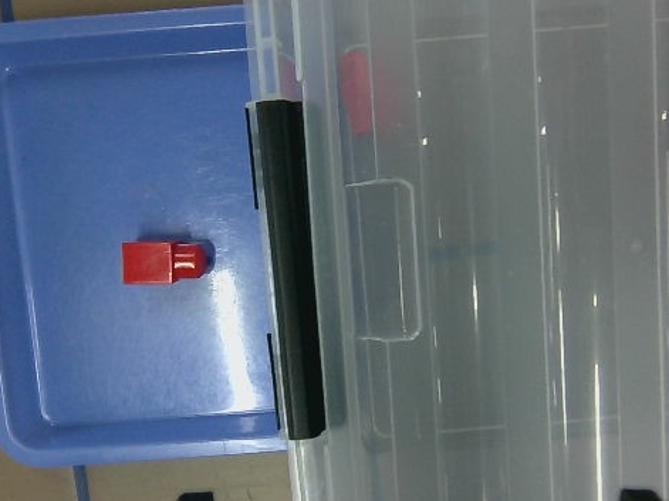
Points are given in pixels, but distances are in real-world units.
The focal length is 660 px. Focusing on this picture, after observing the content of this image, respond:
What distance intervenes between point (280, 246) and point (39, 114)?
11.39 inches

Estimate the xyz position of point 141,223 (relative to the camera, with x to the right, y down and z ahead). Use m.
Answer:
(-0.151, -0.021, 0.525)

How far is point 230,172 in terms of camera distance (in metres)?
0.518

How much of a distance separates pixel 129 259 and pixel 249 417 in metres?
0.157

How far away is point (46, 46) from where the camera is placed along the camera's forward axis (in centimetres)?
50.3

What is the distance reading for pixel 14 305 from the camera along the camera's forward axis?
1.739 feet

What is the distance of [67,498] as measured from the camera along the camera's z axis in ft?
1.801

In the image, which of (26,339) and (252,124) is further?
(26,339)

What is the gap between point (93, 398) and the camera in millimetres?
541

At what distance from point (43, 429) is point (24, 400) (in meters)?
0.028

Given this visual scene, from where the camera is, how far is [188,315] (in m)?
0.530

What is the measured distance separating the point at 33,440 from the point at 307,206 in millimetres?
337

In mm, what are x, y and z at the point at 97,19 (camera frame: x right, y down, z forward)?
(-174, -171, 496)

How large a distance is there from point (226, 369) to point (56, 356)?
137 millimetres

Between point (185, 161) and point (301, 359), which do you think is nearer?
point (301, 359)

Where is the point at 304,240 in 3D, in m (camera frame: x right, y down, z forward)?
(-0.015, -0.005, 0.344)

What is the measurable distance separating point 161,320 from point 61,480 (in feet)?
0.519

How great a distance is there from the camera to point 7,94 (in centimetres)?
52.3

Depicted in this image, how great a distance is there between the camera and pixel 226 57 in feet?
1.677

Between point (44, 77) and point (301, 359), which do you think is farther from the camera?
point (44, 77)

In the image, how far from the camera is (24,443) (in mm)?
526
